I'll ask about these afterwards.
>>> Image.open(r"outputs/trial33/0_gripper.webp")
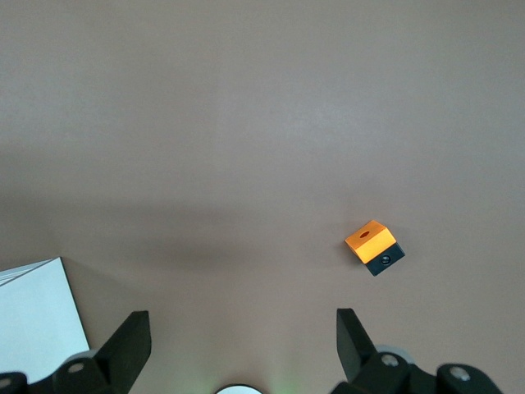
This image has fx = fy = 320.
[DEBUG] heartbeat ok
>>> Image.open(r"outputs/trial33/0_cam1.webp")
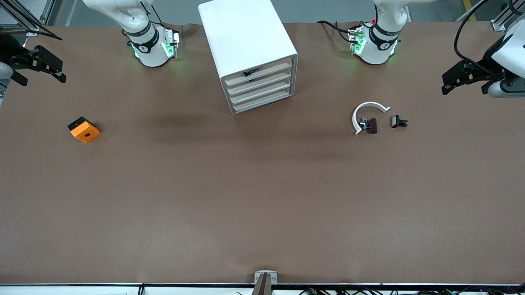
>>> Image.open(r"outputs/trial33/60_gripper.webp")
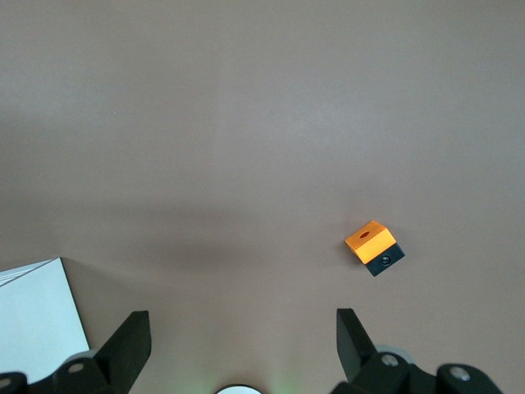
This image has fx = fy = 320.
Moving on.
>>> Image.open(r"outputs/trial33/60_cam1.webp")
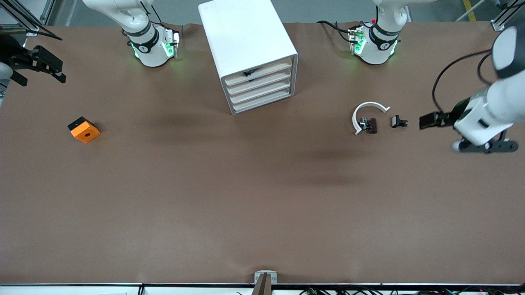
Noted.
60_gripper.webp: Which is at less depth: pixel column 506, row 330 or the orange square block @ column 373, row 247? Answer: orange square block @ column 373, row 247
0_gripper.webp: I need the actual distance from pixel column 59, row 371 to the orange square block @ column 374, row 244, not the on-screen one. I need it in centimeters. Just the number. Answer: 54.9
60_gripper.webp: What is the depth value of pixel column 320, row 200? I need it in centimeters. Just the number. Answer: 63.8
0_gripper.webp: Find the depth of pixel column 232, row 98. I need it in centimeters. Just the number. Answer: 61.1
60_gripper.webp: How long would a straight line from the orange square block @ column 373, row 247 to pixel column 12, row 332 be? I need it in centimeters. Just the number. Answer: 61.8
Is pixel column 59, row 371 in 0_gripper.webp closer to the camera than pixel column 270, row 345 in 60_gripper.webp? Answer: Yep
